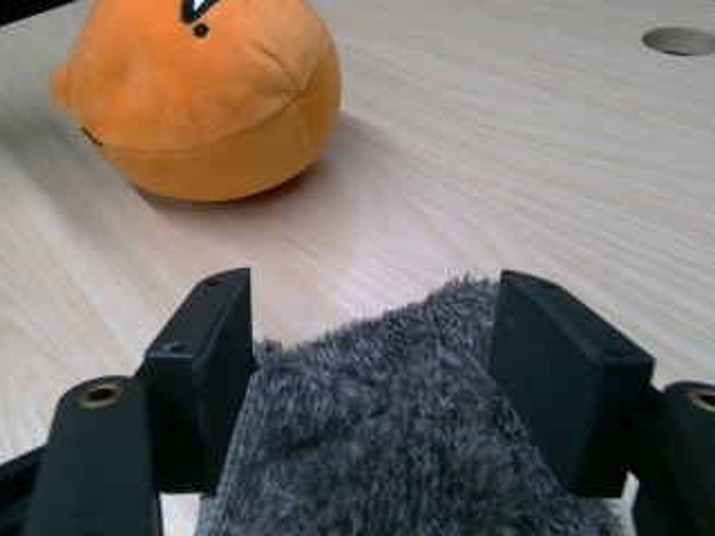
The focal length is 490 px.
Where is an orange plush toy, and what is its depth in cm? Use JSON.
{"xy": [195, 81], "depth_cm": 20.1}
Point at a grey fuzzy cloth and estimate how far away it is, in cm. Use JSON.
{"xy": [380, 447], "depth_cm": 12.3}
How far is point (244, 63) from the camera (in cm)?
19.8
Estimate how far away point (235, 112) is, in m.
0.205
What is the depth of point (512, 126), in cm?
29.0
